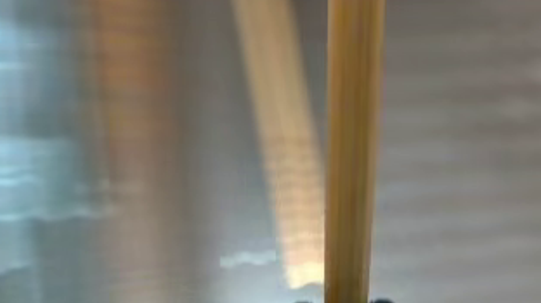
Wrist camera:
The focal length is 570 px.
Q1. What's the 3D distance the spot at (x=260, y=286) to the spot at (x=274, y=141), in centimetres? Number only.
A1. 7.1

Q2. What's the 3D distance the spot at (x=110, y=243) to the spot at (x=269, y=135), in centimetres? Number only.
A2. 8.9

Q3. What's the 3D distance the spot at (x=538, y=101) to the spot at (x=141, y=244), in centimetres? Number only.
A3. 20.8

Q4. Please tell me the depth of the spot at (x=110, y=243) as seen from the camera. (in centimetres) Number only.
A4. 27.4

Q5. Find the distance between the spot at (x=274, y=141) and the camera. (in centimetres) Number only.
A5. 27.2

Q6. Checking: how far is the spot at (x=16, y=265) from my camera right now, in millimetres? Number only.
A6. 275

